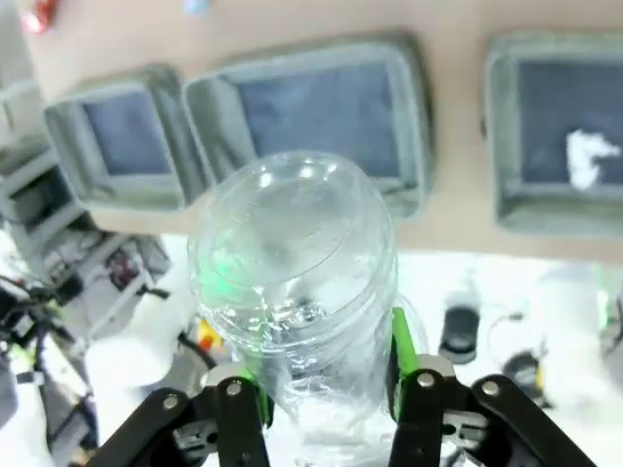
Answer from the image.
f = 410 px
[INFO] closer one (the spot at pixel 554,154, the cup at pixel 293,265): The cup at pixel 293,265
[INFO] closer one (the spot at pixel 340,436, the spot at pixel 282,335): The spot at pixel 282,335
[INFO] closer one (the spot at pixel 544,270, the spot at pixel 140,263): The spot at pixel 544,270
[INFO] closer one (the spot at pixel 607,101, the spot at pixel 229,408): The spot at pixel 229,408
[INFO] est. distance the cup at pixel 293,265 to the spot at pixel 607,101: 48.5 centimeters
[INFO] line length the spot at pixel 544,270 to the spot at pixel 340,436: 71.0 centimeters
